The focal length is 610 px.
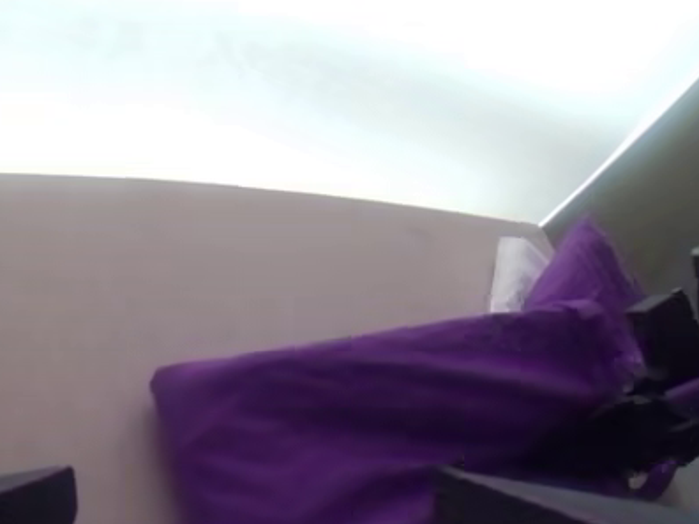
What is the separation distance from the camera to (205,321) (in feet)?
1.442

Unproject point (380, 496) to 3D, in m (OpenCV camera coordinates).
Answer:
(0.020, 0.129, 0.321)

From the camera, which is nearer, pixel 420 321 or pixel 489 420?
pixel 489 420

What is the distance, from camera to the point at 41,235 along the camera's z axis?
15.77 inches

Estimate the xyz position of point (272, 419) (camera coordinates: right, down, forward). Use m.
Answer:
(-0.043, 0.089, 0.334)

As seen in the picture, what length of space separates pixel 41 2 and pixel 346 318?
38.4cm

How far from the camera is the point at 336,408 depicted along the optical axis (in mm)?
337

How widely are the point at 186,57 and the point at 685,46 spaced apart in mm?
844

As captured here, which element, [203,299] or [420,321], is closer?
[203,299]

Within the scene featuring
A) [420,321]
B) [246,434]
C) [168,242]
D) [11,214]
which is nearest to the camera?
[246,434]

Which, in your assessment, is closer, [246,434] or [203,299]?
[246,434]

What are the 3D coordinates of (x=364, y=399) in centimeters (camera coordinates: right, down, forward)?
(0.9, 7.7, 33.9)

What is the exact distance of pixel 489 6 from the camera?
0.679m

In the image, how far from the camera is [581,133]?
1.008m

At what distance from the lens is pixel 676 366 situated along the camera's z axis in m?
0.360

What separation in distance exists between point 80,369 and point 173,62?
0.336 m

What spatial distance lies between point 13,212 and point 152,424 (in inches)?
7.52

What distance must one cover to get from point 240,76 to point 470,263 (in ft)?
1.111

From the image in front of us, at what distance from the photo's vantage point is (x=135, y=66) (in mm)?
541

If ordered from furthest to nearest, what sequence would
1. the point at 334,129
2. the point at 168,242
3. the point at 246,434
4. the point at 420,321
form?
1. the point at 334,129
2. the point at 420,321
3. the point at 168,242
4. the point at 246,434

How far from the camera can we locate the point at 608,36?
811 mm

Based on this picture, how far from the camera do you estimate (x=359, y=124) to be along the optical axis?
29.92 inches

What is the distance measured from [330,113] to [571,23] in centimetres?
36.7
